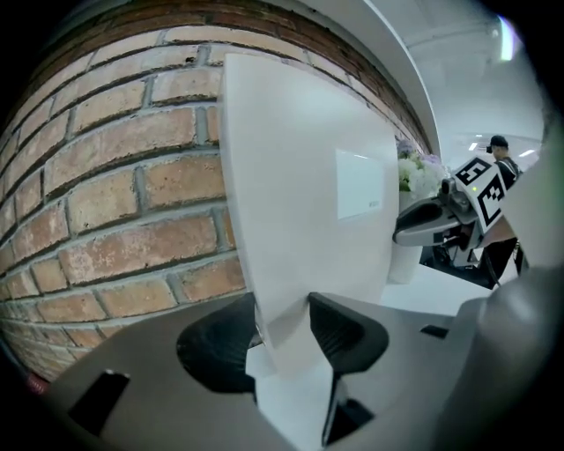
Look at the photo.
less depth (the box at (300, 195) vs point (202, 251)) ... the box at (300, 195)
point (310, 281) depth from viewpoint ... 103 mm
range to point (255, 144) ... 71 mm
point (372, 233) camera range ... 129 mm
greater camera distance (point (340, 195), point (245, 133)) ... point (340, 195)
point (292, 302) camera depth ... 97 mm
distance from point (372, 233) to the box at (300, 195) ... 98 mm
